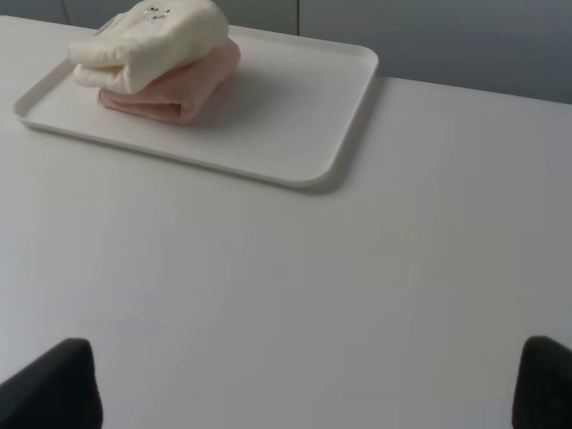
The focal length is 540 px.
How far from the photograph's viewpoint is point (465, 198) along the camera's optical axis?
0.513 meters

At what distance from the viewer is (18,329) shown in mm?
417

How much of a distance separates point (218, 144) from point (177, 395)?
0.874ft

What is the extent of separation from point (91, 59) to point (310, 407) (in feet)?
1.200

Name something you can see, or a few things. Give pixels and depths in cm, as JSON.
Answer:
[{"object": "folded pale pink towel", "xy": [171, 89], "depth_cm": 52.2}, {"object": "white tray", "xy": [295, 117], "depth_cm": 58.1}, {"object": "folded cream towel", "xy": [147, 40], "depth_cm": 49.2}]

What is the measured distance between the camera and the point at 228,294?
0.438m

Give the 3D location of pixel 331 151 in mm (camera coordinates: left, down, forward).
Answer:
(-45, -66, 551)

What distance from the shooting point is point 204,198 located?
0.509 m

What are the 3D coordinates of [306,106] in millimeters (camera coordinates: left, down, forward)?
(-21, -120, 592)

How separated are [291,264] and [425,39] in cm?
39.0

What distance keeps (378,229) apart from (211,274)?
0.503ft

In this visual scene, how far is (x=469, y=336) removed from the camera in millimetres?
416

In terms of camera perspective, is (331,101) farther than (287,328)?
Yes

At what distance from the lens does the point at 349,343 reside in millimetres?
408

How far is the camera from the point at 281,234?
481 mm

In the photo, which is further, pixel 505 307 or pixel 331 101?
pixel 331 101

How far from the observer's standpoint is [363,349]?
40.5 centimetres
